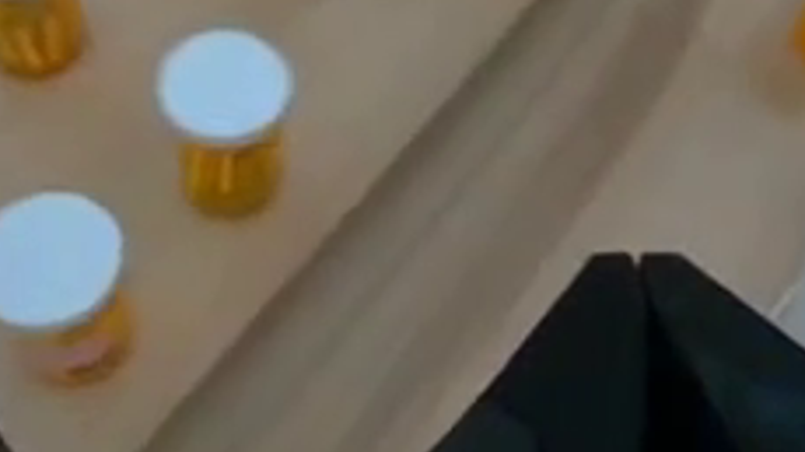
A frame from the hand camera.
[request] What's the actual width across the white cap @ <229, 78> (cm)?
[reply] 4.5
